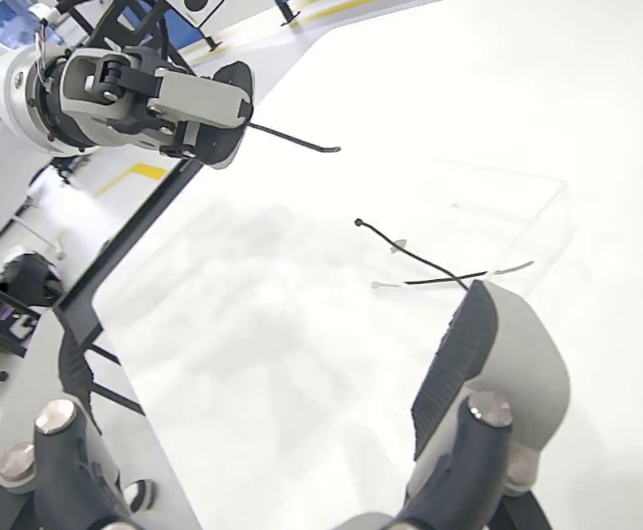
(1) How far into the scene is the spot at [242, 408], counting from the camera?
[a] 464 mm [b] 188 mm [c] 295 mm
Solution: c
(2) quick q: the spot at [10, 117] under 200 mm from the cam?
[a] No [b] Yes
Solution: a
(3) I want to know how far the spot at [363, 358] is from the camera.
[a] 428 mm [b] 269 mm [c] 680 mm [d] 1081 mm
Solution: b
